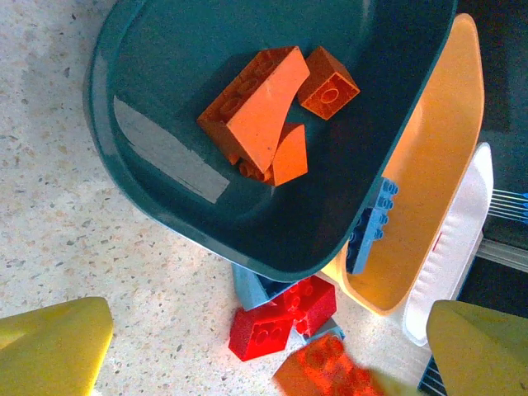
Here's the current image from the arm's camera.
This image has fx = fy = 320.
Q1. To centre the yellow tub at 427,164, which direction would be productive to pan, left or right?
a: right
b: left
A1. a

Q2. If the rule is 'grab the orange lego at 242,121 unless it is closer to the camera than the red lego at 261,329', should the orange lego at 242,121 be grabbed?
a: no
b: yes
A2. a

